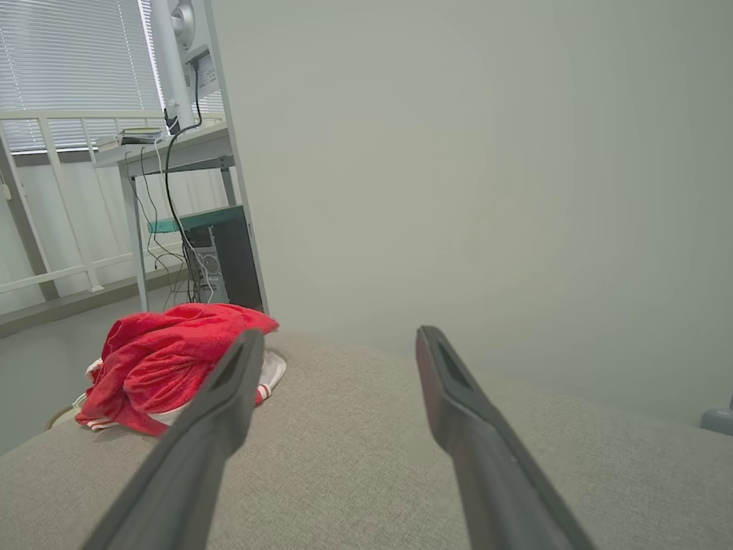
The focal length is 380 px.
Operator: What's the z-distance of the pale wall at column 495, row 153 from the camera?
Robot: ~58.2 cm
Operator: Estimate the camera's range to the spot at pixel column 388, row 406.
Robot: ~37.1 cm
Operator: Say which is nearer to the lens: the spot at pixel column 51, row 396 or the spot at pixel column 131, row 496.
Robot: The spot at pixel column 131, row 496
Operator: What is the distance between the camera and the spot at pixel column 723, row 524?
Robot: ~22.9 cm
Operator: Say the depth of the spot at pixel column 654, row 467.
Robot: ~28.1 cm
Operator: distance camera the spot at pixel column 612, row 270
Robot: ~54.0 cm
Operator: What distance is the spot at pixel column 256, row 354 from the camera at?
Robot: ~9.6 cm
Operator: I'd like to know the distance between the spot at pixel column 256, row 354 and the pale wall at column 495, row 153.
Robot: ~57.2 cm
